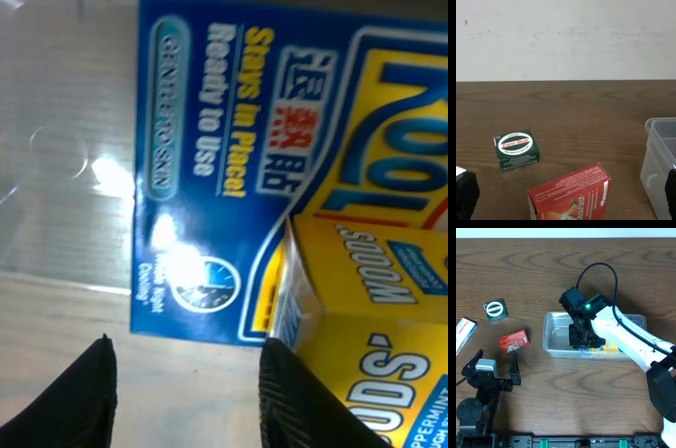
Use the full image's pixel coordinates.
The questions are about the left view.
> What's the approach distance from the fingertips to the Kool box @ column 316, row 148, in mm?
28 mm.
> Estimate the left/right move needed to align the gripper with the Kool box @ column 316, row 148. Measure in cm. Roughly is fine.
Right 3 cm.
